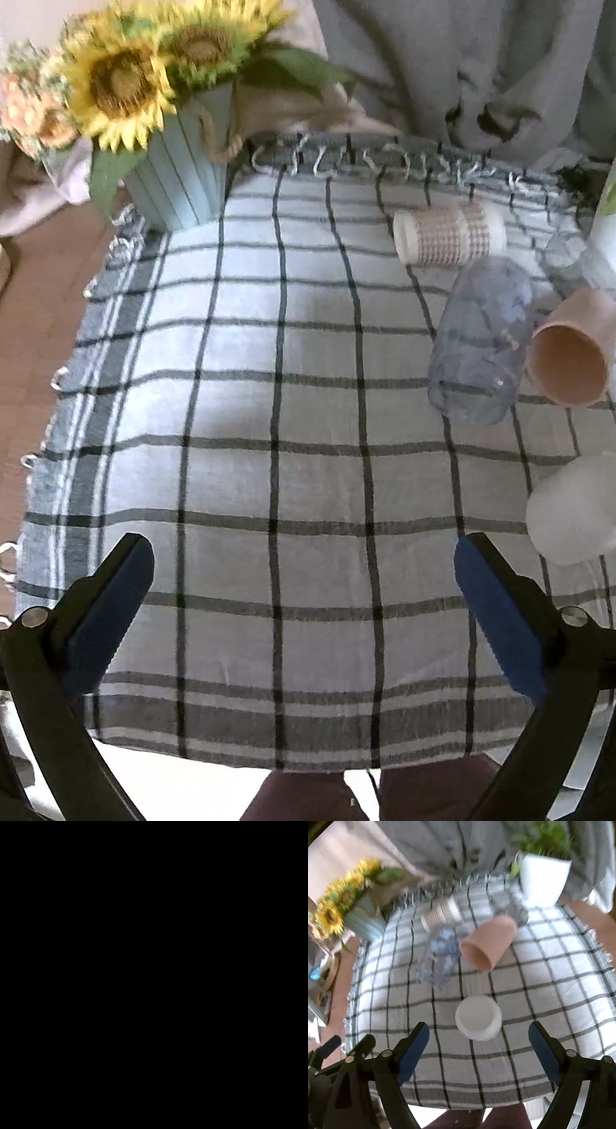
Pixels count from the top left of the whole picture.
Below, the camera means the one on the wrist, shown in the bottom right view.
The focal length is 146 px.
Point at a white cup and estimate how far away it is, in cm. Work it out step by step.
Location: (478, 1018)
Edges: (455, 1018), (502, 1018)
Size in pixels = 502 - 455 = 47 px
True size ≈ 6.2 cm
Distance from the camera = focal length · true size / size in pixels = 146 · 6.2 / 47 = 19.3 cm
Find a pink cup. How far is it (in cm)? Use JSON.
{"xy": [488, 942], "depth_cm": 23.1}
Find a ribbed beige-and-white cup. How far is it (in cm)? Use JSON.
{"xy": [441, 914], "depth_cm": 30.4}
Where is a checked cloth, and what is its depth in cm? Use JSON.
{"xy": [547, 986], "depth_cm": 25.0}
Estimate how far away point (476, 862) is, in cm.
36.4
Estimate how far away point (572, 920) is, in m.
0.30
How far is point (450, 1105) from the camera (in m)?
0.18
